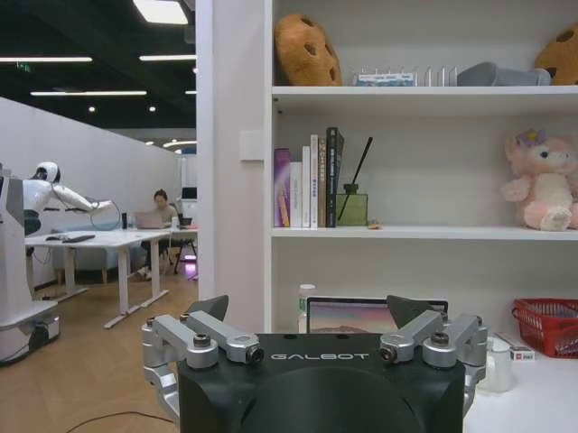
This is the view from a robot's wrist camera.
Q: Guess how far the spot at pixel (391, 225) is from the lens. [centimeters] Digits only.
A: 100.4
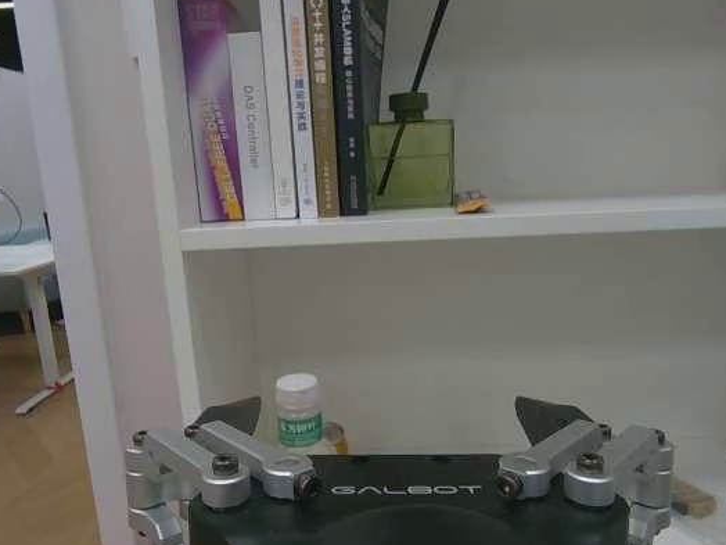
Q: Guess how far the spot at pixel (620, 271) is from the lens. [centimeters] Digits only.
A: 71.3
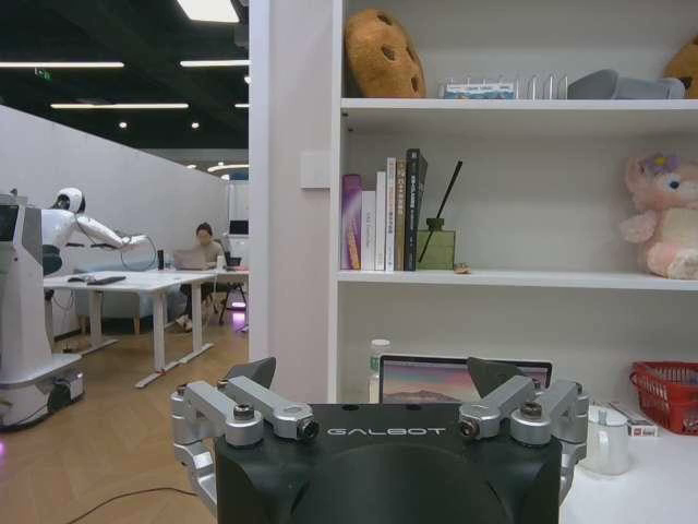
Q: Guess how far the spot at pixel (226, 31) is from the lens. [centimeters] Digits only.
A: 555.8
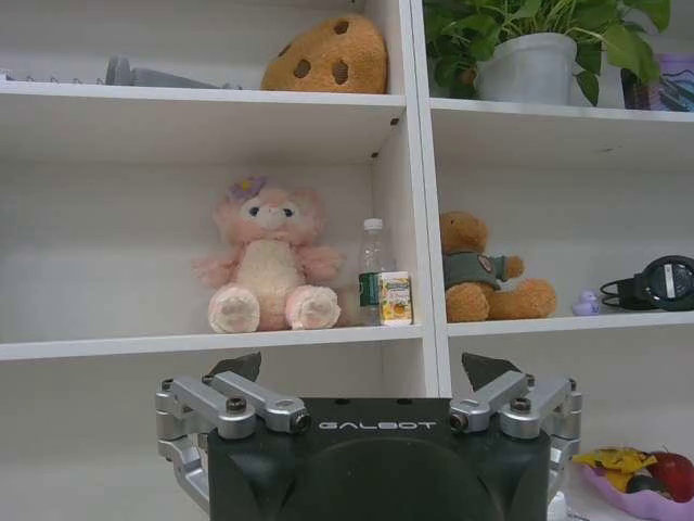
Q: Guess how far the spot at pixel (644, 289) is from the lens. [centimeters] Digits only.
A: 77.2
